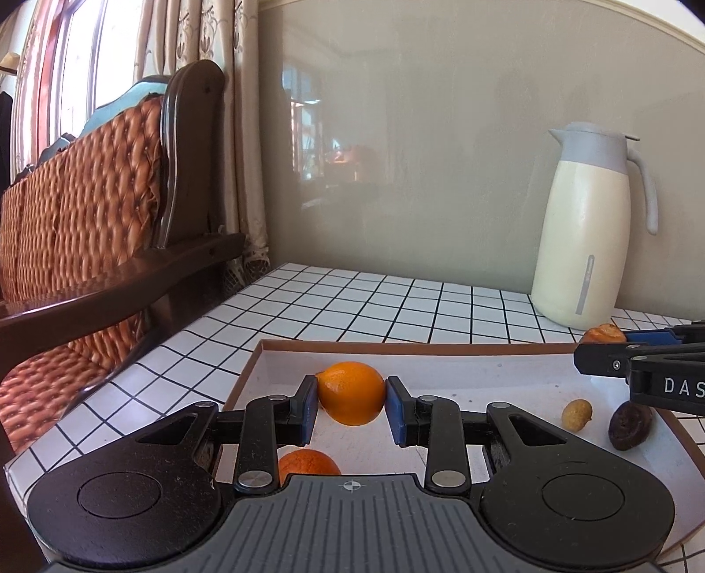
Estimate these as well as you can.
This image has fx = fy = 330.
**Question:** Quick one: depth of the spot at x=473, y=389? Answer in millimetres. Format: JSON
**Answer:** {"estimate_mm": 275}

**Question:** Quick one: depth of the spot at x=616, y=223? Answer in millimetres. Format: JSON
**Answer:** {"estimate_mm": 310}

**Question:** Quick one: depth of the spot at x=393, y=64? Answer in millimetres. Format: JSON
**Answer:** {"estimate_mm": 447}

